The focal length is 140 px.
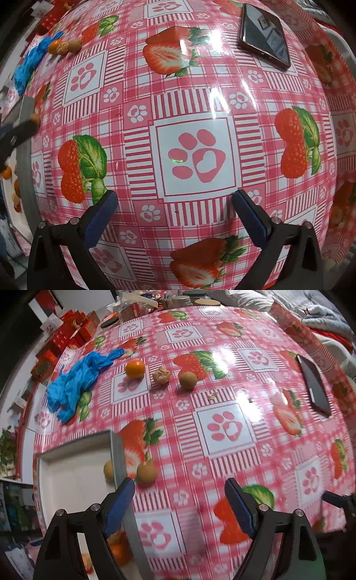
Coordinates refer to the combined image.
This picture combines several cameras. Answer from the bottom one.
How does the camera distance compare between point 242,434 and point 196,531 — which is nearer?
point 196,531

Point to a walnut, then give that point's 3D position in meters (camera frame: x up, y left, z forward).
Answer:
[161,376], at (0.097, 0.026, 0.184)

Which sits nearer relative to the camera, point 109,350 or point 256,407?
point 256,407

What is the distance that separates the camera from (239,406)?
0.595 feet

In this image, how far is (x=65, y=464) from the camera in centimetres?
18.4

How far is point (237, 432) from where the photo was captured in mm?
172

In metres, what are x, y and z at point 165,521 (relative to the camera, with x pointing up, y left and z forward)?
(-0.100, 0.018, 0.153)

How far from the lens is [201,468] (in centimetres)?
16.6

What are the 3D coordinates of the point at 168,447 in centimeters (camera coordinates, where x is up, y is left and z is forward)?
(-0.6, 1.3, 17.8)

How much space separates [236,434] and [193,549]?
162mm

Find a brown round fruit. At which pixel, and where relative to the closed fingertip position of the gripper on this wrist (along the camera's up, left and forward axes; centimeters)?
(109, 469), offset (0.1, 8.6, 2.1)

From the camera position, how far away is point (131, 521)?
14.3 cm

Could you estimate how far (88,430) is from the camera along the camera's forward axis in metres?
0.201

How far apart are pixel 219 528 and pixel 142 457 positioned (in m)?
0.138

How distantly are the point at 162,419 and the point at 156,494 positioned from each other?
0.101 metres

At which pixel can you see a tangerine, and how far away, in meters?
[135,369], 0.192 meters

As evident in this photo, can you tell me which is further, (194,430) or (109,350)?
(109,350)

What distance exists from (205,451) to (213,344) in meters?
0.219

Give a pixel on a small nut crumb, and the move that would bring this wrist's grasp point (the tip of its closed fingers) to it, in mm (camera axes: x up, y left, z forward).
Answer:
(213, 396), offset (102, -49, 58)

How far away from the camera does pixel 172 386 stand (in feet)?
0.662

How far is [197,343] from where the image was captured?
0.226m
